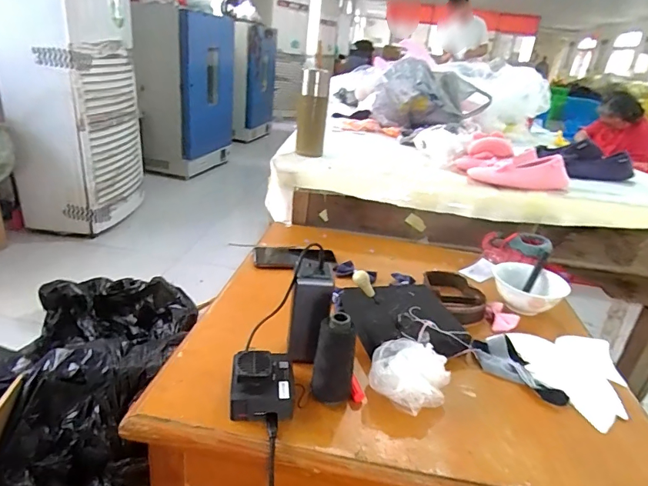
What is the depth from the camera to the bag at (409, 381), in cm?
53.7
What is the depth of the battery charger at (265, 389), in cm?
50.2
